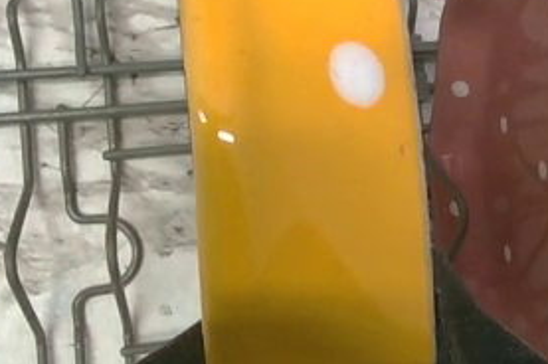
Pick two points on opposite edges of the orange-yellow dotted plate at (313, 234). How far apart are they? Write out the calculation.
Actual size ≈ 2.3 cm
Edge pixels: (195, 158), (420, 140)
Size in pixels = sqrt((420 - 195)^2 + (158 - 140)^2) = 226 px
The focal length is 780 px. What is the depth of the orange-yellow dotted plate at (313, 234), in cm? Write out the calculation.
Distance from the camera = focal length * actual size / size in pixels = 780 * 2.3 / 226 = 7.9 cm
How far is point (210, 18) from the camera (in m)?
0.072
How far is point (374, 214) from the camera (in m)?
0.079
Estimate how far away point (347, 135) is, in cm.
7.7
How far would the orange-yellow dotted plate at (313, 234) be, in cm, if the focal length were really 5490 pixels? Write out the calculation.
Distance from the camera = focal length * actual size / size in pixels = 5490 * 2.3 / 226 = 55.9 cm
